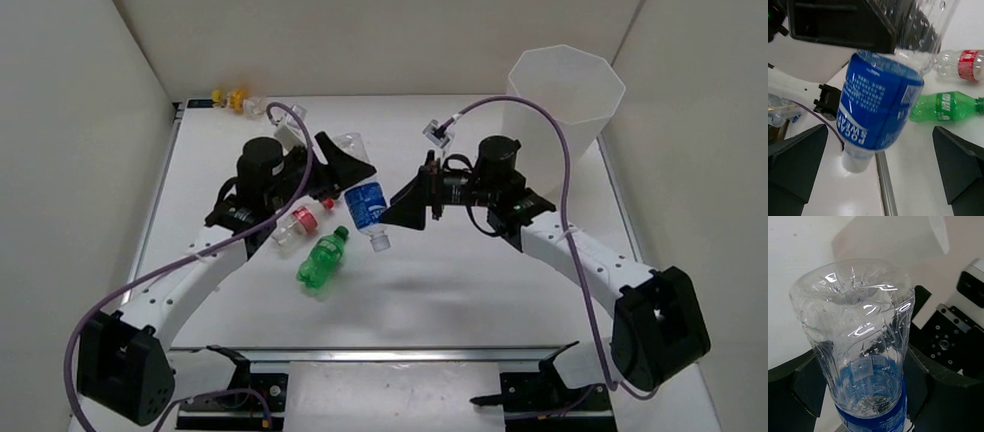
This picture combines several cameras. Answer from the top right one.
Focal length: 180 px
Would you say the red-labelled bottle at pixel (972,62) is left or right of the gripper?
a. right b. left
a. right
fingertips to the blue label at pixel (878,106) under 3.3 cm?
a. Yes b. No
a. Yes
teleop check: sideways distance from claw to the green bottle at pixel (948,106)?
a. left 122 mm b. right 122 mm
b. right 122 mm
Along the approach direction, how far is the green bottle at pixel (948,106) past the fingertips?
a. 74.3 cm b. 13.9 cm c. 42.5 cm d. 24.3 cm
b. 13.9 cm
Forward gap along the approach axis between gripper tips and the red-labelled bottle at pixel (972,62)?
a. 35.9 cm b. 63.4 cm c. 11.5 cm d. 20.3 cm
d. 20.3 cm
